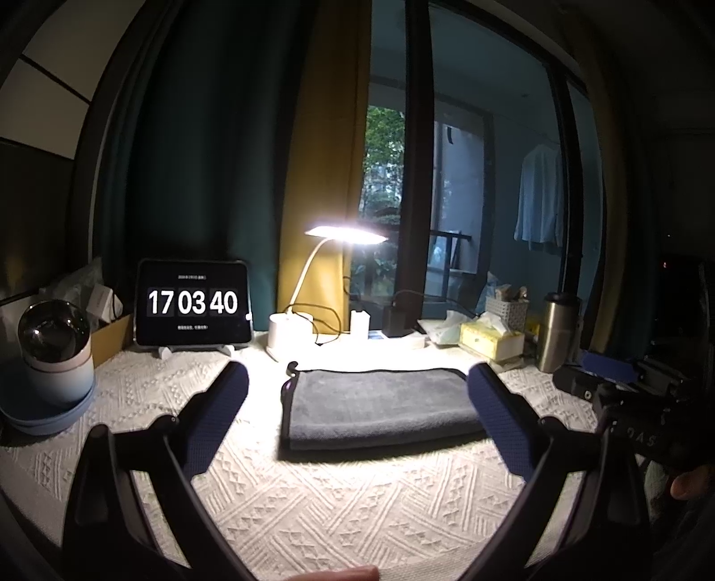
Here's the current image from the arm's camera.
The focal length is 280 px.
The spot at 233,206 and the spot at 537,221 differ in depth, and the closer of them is the spot at 233,206.
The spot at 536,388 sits 40.2 cm from the camera.
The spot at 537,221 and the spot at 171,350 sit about 213.6 cm from each other.
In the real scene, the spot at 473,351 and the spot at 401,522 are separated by 45.0 cm, point to point.
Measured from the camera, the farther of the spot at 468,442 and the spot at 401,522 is the spot at 468,442.
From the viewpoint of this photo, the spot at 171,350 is 42.8 cm away.
